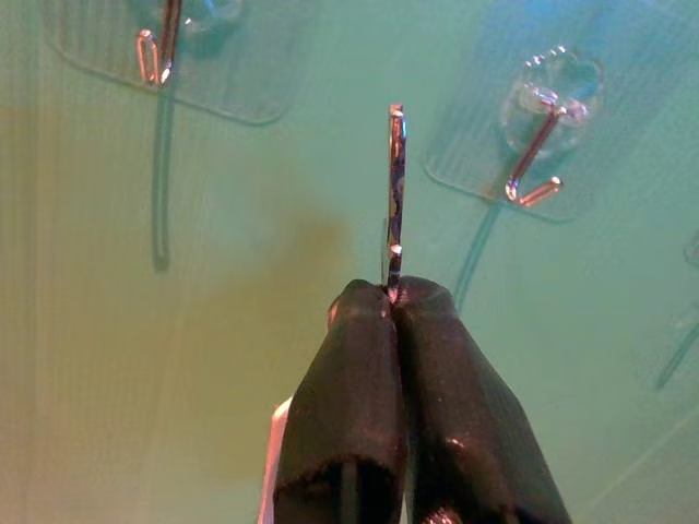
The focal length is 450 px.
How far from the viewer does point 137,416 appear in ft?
0.551

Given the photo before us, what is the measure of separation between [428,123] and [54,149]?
0.304 ft

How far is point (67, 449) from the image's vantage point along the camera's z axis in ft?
0.574

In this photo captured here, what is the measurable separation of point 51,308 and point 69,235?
3.0 cm

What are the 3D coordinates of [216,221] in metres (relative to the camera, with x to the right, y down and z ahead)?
(-0.038, -0.011, 0.123)

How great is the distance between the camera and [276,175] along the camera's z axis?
11.6 centimetres

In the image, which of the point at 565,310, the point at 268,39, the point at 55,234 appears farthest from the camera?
the point at 565,310

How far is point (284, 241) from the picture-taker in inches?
5.01

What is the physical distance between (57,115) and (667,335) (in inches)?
7.88

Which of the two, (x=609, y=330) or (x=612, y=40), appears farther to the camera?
(x=609, y=330)

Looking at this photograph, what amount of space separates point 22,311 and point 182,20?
102mm

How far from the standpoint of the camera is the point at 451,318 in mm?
78

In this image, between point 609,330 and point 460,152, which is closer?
point 460,152

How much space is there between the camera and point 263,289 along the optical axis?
0.137 metres

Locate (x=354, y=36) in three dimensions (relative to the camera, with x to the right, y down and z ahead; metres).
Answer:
(0.000, -0.051, 0.100)

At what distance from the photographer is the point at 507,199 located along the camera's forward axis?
0.125 meters

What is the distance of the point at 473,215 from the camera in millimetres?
127
